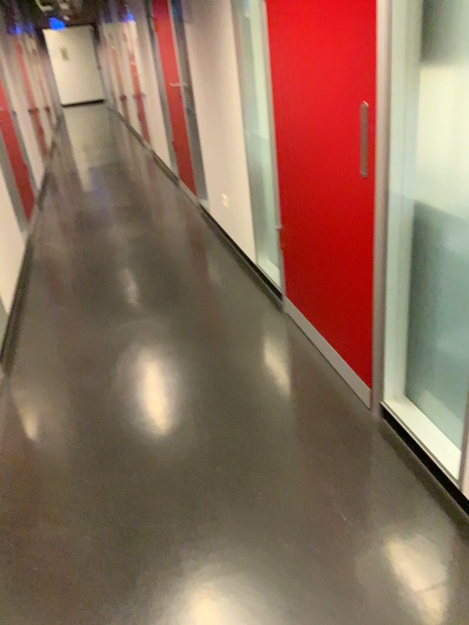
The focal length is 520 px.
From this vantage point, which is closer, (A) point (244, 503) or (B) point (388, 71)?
(B) point (388, 71)

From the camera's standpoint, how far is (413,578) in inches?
56.2

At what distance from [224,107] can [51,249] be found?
1.91m

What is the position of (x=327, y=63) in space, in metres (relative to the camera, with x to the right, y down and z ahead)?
(0.33, -0.84, 1.82)

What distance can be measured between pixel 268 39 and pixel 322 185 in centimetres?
80

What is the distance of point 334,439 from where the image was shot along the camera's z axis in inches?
76.9

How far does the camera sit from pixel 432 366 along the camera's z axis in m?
1.78

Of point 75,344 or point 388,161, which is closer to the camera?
point 388,161

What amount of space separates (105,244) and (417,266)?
3.07 metres

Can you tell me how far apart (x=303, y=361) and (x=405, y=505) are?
0.91 metres

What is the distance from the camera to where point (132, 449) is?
6.66 ft

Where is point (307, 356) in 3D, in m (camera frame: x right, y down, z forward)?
(0.35, 0.24, 2.47)

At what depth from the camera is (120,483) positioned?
186 cm

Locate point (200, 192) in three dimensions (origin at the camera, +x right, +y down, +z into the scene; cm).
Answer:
(-31, -104, 483)

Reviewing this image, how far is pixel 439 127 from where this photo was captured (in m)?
1.47

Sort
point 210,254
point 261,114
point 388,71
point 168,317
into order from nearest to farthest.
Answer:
point 388,71
point 261,114
point 168,317
point 210,254

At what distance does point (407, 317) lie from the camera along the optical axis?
182cm

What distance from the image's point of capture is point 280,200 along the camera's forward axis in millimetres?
2580

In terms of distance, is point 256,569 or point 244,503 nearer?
point 256,569

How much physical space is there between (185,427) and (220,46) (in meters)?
2.25

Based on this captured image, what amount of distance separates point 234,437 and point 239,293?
130 cm

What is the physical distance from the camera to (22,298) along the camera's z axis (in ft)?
10.5

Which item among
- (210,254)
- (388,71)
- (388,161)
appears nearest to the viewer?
(388,71)
